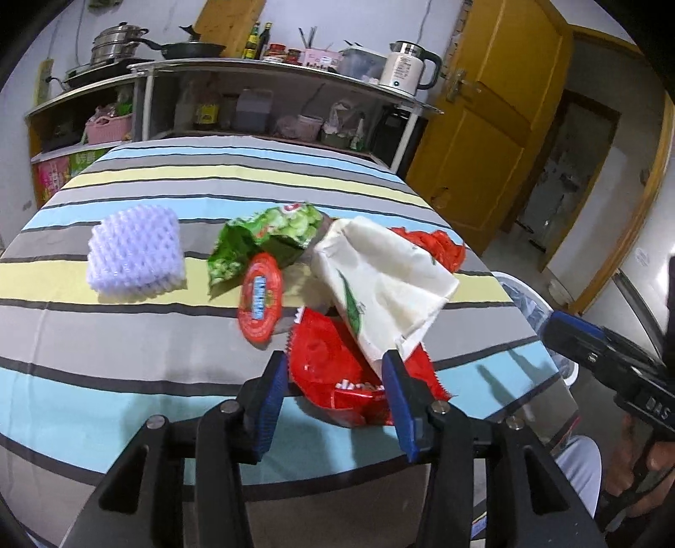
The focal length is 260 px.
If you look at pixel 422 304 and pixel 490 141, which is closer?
pixel 422 304

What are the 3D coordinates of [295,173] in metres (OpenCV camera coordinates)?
(-0.053, -0.163, 0.338)

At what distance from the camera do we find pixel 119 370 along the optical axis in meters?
0.093

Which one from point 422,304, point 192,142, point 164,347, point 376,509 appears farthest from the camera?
point 192,142

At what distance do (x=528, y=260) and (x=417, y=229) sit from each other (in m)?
2.535

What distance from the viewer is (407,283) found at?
6.07 inches

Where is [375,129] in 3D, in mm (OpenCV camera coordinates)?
(217, -826, 1147)

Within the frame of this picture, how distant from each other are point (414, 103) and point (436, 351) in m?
0.971

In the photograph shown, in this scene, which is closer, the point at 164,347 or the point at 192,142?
the point at 164,347

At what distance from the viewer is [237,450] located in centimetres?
6.0

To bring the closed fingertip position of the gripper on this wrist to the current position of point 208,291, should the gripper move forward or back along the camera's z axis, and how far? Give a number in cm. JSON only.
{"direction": "forward", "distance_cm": 2.0}

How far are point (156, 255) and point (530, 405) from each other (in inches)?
11.03

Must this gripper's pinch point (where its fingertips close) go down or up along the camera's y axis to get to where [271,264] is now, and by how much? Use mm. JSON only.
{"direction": "up", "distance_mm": 47}

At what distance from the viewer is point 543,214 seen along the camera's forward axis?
2.460 m

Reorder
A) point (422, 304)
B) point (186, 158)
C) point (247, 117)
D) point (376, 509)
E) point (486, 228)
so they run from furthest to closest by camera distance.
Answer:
point (486, 228) → point (247, 117) → point (186, 158) → point (422, 304) → point (376, 509)

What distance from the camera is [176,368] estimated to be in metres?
0.108

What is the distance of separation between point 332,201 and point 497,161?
4.230 ft

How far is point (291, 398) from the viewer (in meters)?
0.118

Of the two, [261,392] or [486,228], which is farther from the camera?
[486,228]

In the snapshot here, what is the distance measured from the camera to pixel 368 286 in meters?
0.145

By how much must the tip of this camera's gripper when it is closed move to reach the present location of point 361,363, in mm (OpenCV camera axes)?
(15, 5, 3)

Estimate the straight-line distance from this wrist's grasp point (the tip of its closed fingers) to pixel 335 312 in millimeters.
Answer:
40

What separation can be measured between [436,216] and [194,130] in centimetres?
111.3

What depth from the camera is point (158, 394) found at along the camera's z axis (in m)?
0.094

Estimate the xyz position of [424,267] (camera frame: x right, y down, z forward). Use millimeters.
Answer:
(56, -14, 153)

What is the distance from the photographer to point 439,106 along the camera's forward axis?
83.0cm

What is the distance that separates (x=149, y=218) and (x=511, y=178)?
165.5 centimetres
